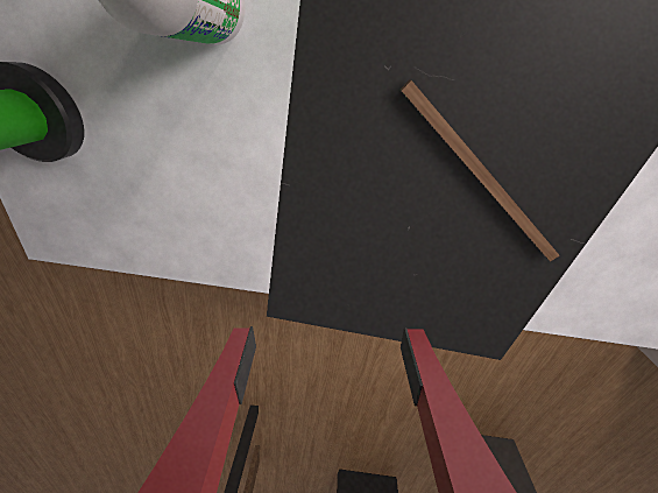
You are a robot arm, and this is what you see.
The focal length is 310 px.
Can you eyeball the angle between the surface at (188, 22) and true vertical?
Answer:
approximately 0°
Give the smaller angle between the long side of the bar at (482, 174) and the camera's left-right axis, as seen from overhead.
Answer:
approximately 42°
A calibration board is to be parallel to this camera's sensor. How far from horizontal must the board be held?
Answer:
approximately 29°
